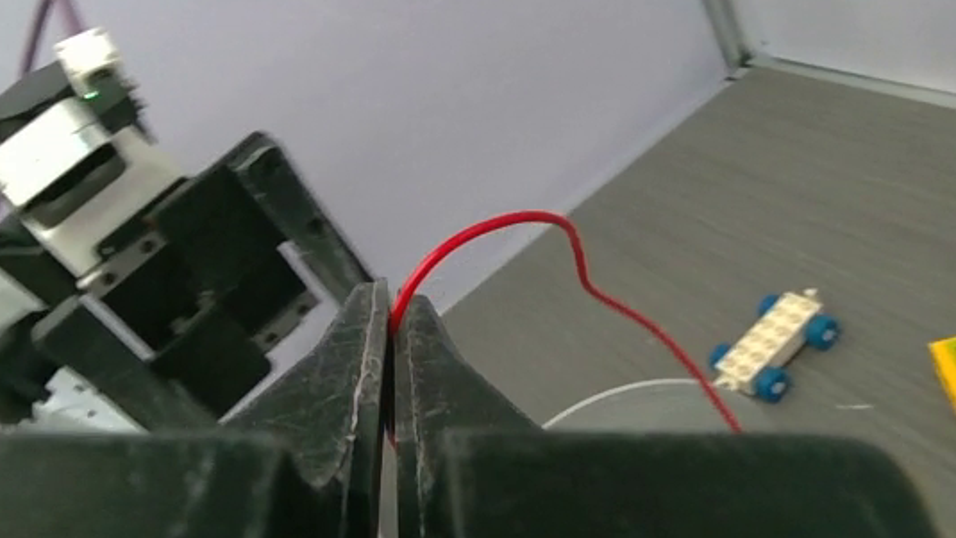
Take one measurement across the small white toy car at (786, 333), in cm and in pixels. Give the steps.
Real span: about 10.7 cm
Edges: (732, 389), (820, 300)
Span in the image = sqrt((820 - 732)^2 + (389 - 300)^2) = 125 px
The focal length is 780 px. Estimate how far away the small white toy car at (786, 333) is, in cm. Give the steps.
Distance from the camera = focal length * real span / span in the image = 780 * 10.7 / 125 = 66.8 cm
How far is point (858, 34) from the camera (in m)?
0.852
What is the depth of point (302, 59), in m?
0.858
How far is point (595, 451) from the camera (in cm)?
3.4
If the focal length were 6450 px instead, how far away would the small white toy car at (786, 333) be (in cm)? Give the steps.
Distance from the camera = focal length * real span / span in the image = 6450 * 10.7 / 125 = 552.1 cm
